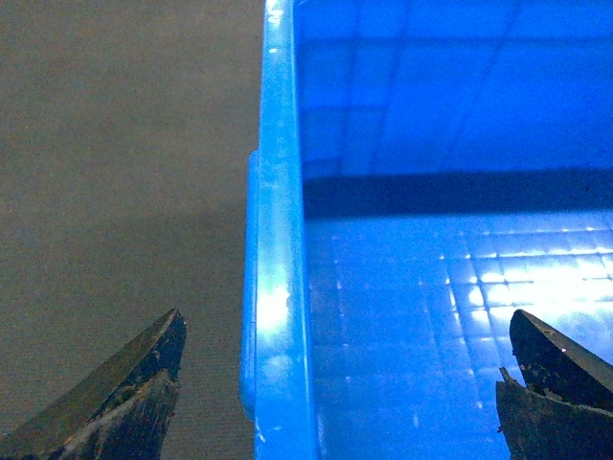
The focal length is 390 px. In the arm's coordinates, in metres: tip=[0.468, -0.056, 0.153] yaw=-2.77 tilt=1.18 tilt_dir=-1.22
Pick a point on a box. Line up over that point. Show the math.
Box: pixel (431, 167)
Spot straight below the gripper: (328, 443)
Gap right in the picture ≈ 0.100 m
Gap up in the picture ≈ 0.215 m
Picture right, in the arm's axes = (cos(yaw), sin(yaw)) = (cos(-2.77), sin(-2.77)) = (-0.932, -0.363)
Picture up, in the arm's axes = (-sin(yaw), cos(yaw)) = (0.363, -0.932)
Move = gap right × picture right + gap up × picture up = 0.100 × (-0.932, -0.363) + 0.215 × (0.363, -0.932) = (-0.015, -0.237) m
Target = tip + move = (0.468, -0.056) + (-0.015, -0.237) = (0.453, -0.293) m
Distance to move = √((-0.015)² + (-0.237)²) = 0.237 m
Lined up already (within 0.02 m)? 0.237 ≥ 0.02, so no
